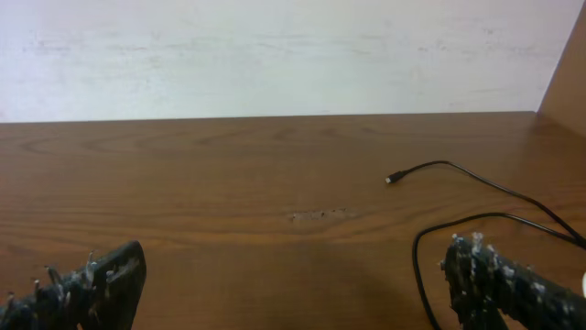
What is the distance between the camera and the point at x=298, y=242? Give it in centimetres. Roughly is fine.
32
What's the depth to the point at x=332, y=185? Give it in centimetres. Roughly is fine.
41
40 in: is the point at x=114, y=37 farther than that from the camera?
no
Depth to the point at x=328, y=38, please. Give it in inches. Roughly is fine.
21
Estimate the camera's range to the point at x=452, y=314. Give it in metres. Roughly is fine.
0.25
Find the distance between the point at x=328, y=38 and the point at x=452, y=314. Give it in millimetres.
464
